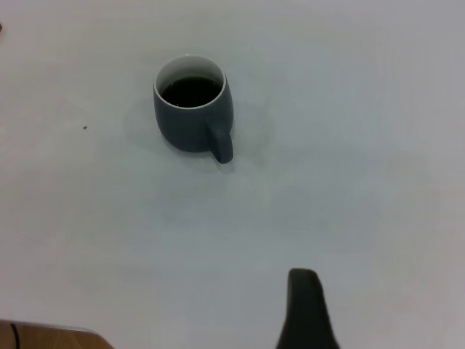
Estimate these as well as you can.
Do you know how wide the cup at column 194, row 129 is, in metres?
Probably around 0.09 m.
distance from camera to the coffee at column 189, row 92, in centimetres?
Around 55 cm.
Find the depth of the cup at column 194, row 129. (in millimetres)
Around 499 mm.
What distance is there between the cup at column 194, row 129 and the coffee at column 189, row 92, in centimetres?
The distance is about 7 cm.
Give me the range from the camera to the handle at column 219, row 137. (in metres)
The camera is 0.49 m from the handle at column 219, row 137.
